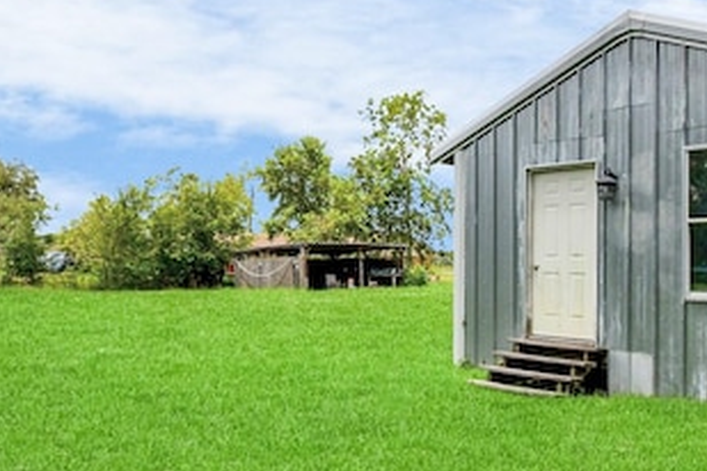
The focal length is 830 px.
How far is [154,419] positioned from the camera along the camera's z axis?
7.01m

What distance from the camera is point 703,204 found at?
24.8 feet

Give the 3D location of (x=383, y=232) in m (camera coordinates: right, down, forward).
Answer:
(1.45, -0.15, 38.32)

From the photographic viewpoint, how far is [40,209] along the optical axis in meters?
28.9

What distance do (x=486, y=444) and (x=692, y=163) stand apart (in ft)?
11.7

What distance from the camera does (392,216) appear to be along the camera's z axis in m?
38.3

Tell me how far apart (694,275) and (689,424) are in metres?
1.64

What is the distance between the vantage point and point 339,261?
2737cm

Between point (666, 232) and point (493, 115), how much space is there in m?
2.53

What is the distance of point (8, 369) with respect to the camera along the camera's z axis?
929cm

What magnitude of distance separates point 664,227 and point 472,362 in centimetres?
291

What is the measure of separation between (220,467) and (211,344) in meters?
6.01

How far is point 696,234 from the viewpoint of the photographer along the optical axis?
758 centimetres

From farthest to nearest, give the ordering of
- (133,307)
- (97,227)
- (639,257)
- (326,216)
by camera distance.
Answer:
(326,216), (97,227), (133,307), (639,257)

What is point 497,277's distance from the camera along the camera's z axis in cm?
938

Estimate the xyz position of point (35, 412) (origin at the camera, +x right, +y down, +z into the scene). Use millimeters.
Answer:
(-2659, 1500, 7253)

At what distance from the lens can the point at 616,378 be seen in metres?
8.12

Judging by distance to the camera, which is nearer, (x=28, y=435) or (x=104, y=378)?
(x=28, y=435)

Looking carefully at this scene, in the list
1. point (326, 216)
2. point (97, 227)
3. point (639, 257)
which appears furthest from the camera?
point (326, 216)

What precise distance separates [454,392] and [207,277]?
20.1 metres

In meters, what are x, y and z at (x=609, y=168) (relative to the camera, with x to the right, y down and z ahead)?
(2.63, -0.69, 8.25)

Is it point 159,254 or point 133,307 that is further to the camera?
point 159,254
